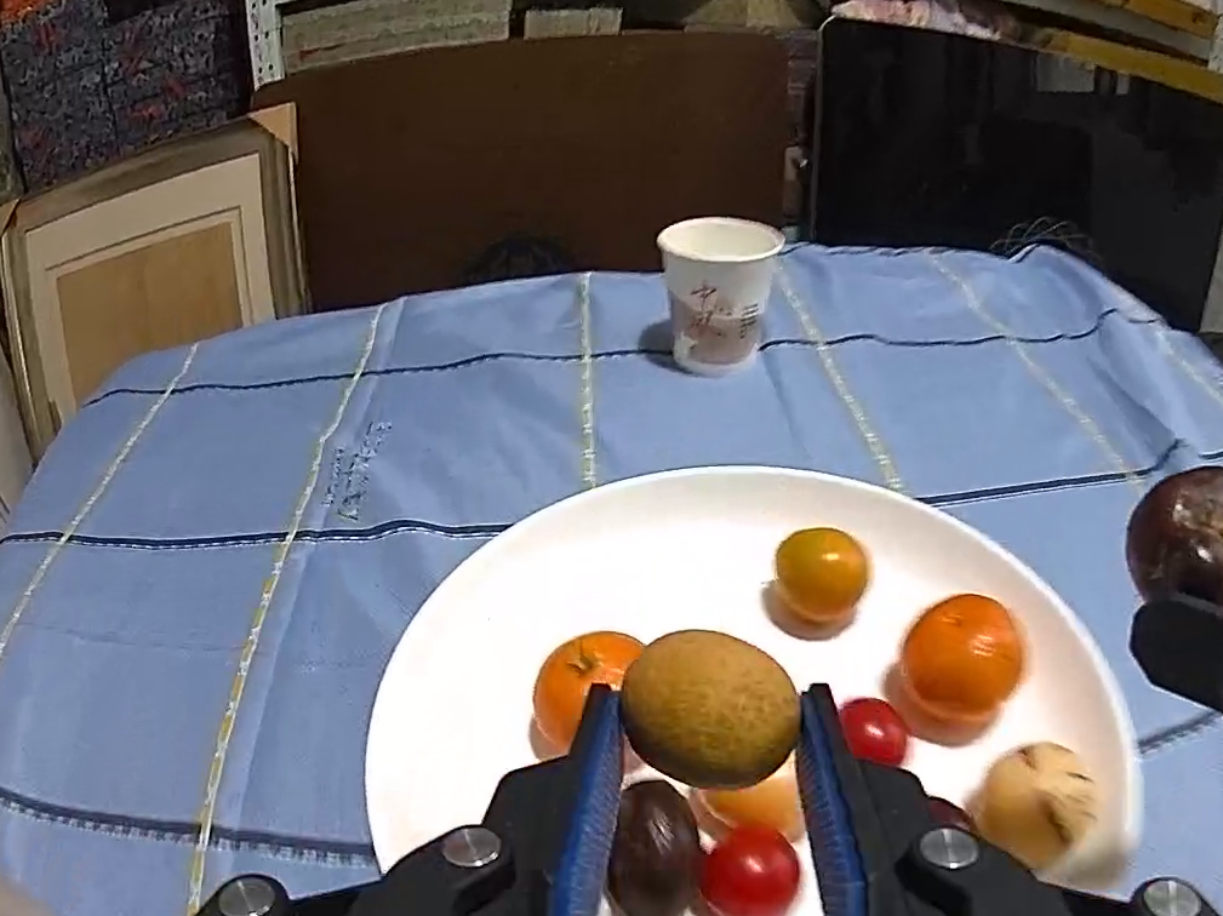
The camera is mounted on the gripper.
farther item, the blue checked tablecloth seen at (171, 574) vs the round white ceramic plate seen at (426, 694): The blue checked tablecloth.
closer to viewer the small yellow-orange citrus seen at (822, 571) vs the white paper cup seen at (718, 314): The small yellow-orange citrus.
